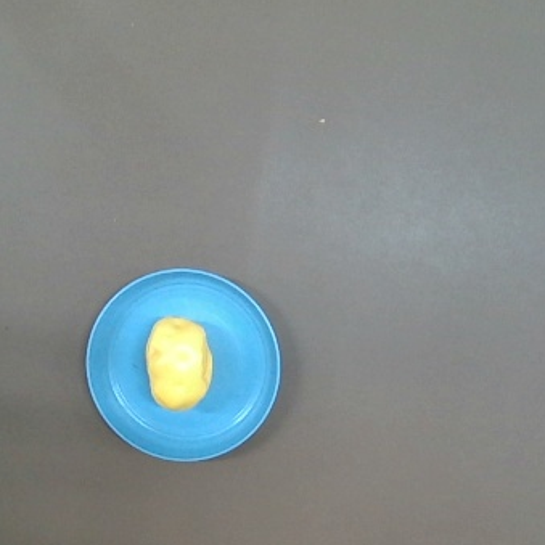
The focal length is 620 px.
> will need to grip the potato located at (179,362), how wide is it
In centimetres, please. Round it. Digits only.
6
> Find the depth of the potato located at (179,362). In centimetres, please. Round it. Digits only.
60
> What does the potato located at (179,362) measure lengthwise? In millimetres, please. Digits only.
92
